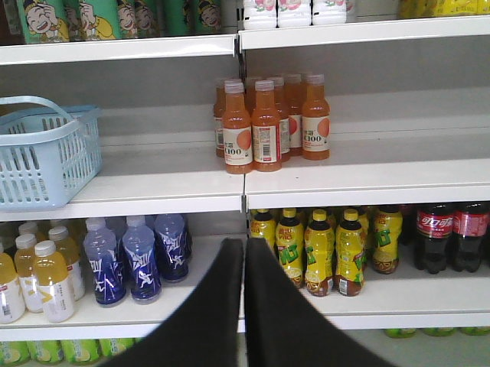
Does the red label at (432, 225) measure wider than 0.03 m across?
yes
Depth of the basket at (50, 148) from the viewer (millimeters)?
about 678 mm
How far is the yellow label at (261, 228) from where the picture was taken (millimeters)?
about 899 mm
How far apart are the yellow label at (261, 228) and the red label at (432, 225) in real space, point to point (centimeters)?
about 40.6 cm
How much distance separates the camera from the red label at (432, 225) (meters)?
about 0.904 m
